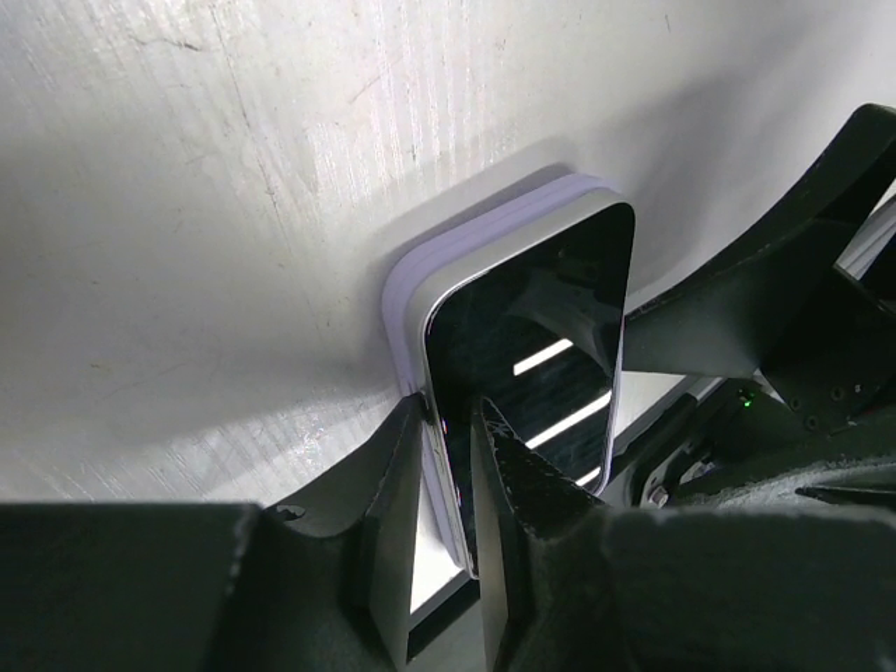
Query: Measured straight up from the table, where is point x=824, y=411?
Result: About 7.4 centimeters.
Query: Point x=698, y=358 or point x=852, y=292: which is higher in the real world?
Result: Point x=852, y=292.
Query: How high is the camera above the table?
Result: About 9.5 centimeters.
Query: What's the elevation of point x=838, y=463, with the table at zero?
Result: About 8.9 centimeters.
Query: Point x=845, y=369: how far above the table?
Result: About 7.2 centimeters.
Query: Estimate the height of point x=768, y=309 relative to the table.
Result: About 4.5 centimeters.
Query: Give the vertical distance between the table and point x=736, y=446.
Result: About 3.0 centimeters.
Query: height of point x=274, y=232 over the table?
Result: About 0.0 centimeters.
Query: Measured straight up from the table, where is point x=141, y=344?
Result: About 0.0 centimeters.
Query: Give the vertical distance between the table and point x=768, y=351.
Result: About 4.8 centimeters.
